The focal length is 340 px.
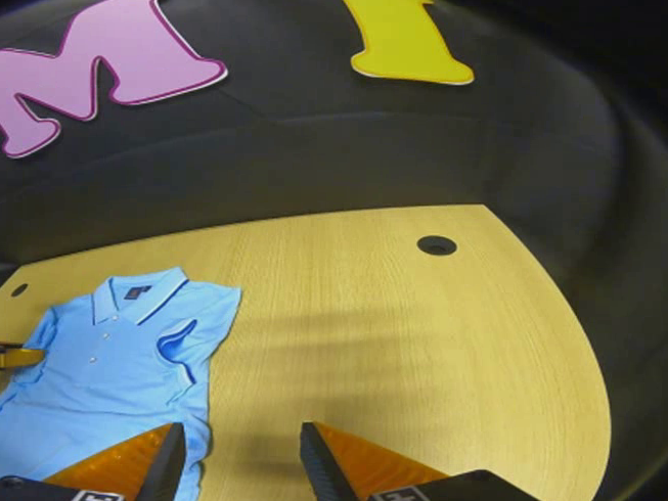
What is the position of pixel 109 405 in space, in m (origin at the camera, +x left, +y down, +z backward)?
(0.262, 0.211, -0.282)

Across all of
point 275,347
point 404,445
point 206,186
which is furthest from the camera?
point 206,186

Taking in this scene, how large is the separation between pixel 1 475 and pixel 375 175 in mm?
791

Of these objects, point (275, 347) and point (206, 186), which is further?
point (206, 186)

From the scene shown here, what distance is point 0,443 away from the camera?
0.187 meters

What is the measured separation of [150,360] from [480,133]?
649 millimetres

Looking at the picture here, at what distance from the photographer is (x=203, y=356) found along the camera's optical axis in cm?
34.3

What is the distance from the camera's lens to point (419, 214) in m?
0.599

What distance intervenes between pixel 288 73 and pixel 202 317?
406 millimetres

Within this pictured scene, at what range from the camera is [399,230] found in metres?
0.557

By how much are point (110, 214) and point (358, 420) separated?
58.8 cm

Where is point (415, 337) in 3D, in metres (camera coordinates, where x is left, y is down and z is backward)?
(-0.100, 0.109, -0.361)

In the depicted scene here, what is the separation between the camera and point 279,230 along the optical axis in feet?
1.899

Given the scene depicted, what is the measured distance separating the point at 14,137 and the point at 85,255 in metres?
0.400

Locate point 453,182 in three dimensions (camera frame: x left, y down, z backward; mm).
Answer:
(-232, -149, -582)

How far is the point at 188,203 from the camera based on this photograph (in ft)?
1.810

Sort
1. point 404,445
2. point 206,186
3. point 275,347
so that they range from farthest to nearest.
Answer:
point 206,186, point 275,347, point 404,445

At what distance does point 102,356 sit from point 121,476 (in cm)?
39.4

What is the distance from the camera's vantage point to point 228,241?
0.568 metres

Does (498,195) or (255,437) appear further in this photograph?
(498,195)

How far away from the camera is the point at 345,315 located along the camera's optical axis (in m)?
0.398

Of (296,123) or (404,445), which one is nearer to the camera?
(404,445)

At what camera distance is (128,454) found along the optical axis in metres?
0.079
